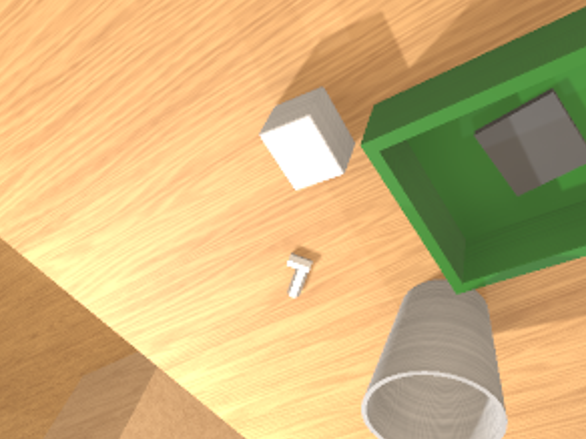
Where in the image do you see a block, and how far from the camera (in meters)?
[308,139], 0.336 meters

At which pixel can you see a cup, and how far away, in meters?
[434,401], 0.411 meters

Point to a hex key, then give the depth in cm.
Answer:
[300,273], 43.0 cm

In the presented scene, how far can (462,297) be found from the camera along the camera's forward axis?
1.299 ft

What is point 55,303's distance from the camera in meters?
1.99

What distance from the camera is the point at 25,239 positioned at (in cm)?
48.9

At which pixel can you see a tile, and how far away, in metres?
[534,143], 0.329 metres

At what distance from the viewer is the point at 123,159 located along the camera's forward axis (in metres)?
0.42
